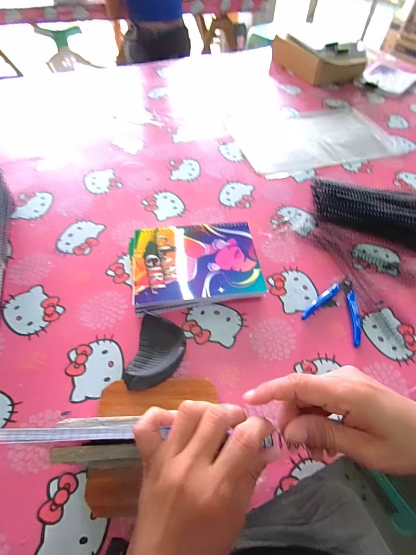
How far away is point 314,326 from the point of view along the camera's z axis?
42.8 centimetres

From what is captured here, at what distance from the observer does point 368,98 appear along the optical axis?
88.3cm

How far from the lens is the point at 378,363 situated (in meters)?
0.400

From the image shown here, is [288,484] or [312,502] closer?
[288,484]

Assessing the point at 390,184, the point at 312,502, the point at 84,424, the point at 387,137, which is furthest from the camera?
the point at 387,137

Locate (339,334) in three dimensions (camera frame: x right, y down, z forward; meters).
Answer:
(0.195, 0.085, 0.422)

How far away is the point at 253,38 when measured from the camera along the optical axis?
221.9cm

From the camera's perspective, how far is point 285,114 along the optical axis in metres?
0.797

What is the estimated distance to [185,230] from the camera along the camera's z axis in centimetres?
48.6

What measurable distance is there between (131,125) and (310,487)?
0.847m

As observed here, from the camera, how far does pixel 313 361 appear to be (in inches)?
15.64

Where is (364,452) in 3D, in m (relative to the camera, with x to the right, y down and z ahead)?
(0.102, 0.115, 0.186)

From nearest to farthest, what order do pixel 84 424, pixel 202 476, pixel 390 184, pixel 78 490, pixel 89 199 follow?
pixel 202 476
pixel 84 424
pixel 78 490
pixel 89 199
pixel 390 184

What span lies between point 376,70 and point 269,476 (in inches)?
49.99

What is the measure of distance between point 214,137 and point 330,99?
414mm

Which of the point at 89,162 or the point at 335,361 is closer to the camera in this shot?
the point at 335,361

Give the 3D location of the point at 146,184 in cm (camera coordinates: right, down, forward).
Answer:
(-13.2, -19.8, 60.5)

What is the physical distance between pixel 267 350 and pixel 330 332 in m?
0.103

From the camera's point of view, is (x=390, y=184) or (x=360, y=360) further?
(x=390, y=184)

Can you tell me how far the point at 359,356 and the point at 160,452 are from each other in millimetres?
328

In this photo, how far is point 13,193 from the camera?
1.870 ft

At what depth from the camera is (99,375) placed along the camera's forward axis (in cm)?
37.8

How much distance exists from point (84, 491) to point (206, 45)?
2.485 m
